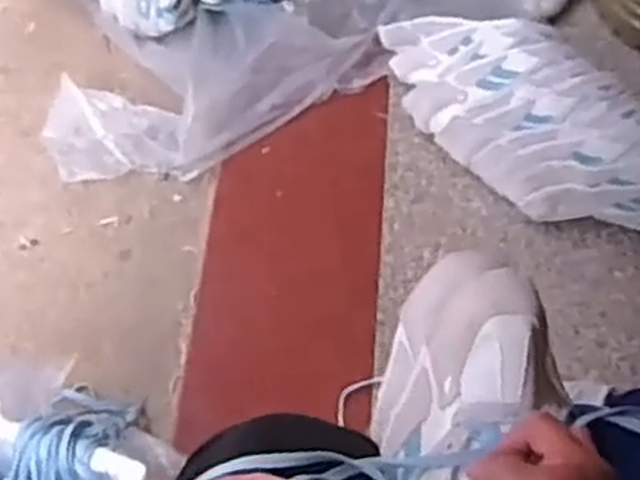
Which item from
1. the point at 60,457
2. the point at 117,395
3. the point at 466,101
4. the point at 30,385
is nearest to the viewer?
the point at 60,457

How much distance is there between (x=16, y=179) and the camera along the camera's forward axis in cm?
125.6

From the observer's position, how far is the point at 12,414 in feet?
2.93

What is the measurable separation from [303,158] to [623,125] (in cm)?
39.3

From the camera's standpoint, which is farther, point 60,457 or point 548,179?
point 548,179

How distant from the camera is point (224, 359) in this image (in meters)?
1.05

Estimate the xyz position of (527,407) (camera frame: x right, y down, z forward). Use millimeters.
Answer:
(120, 97, 537)

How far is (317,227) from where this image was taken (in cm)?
117.2

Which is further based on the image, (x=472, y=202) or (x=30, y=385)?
(x=472, y=202)

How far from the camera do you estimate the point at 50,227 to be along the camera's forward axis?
119.9 cm

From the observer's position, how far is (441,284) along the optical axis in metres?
0.60

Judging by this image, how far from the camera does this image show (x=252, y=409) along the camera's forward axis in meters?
1.02

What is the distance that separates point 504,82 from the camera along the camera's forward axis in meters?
1.14

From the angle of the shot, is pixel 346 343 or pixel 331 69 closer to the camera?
pixel 346 343

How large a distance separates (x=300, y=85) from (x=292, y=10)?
121 mm

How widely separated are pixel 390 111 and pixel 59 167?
0.45 metres

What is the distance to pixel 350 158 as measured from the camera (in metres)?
1.23

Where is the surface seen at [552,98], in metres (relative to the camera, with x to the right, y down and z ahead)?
(0.267, -0.161, 1.099)

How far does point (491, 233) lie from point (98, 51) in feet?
2.09

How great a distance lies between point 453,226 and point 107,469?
53.7 cm

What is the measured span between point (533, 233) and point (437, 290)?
1.909ft

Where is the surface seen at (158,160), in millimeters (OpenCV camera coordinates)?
(-208, -102, 1221)

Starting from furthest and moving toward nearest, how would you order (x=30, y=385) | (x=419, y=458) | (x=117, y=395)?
(x=117, y=395), (x=30, y=385), (x=419, y=458)
